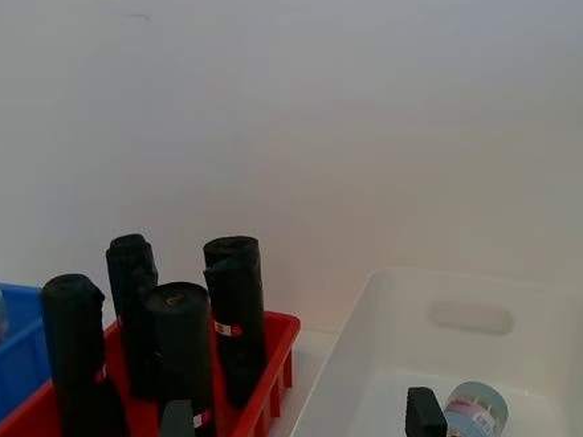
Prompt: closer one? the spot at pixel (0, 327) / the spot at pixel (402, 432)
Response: The spot at pixel (402, 432).

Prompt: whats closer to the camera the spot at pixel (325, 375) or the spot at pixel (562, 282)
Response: The spot at pixel (325, 375).

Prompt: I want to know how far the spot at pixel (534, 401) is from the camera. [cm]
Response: 47.3 centimetres.

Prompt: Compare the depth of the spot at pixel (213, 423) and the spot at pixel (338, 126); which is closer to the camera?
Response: The spot at pixel (213, 423).

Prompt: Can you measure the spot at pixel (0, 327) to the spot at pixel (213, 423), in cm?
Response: 28.5 centimetres.

